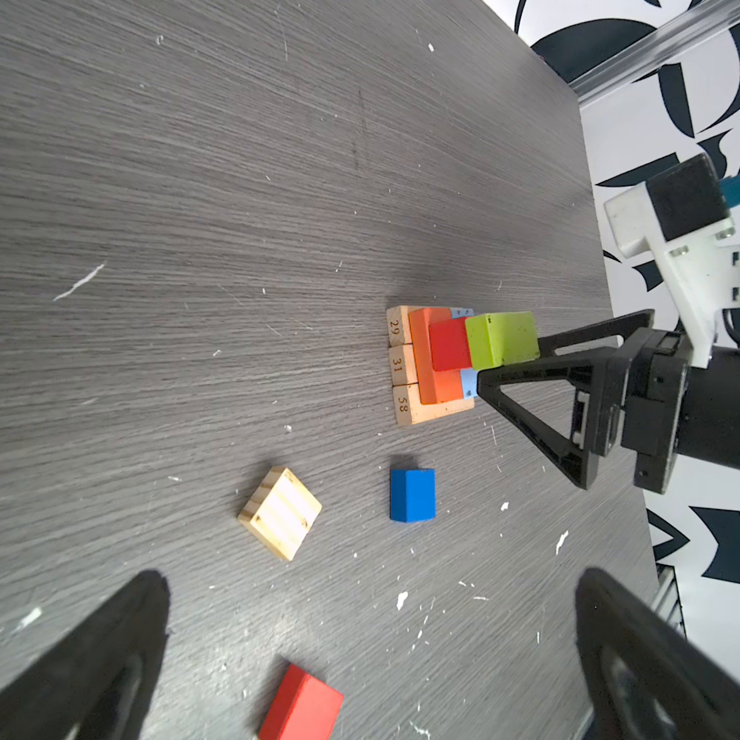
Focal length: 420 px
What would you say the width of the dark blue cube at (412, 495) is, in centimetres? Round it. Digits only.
3
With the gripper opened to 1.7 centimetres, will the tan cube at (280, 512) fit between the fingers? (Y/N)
N
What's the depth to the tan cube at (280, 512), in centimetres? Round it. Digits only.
20
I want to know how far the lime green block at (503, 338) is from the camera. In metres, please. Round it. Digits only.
0.25
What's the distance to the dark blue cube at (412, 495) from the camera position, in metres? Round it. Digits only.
0.26
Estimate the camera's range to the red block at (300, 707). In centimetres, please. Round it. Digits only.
20
